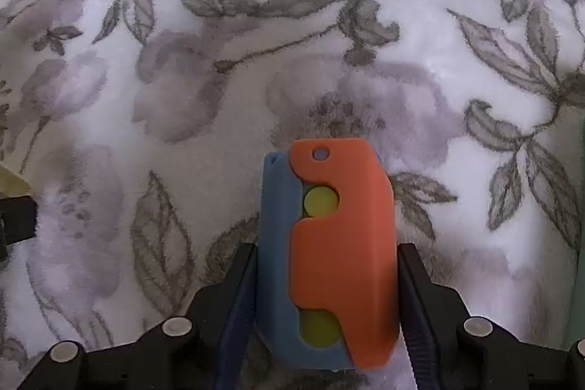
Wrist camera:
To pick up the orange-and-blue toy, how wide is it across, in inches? 1.6 inches.
